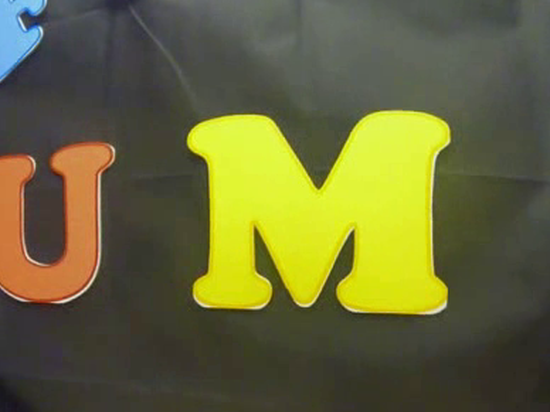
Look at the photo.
Range to the black cloth wall @ (281, 385) in m?
0.649

depth from camera for point (332, 7)
Measure in m.
0.708

Can you tell how far point (90, 371) is from the camera in m?
0.706

Can you tell how far point (404, 81) is from the camera in m?
0.661

Tell me the distance from the viewpoint to point (210, 172). Measure in m.
0.694

how far away is point (467, 288) from the camera in this shot
Measure in m.
0.604

How far away does point (362, 375) sit from the point where this was shot in m?
0.625

Point (505, 364) is how far from the camera in m?
0.583

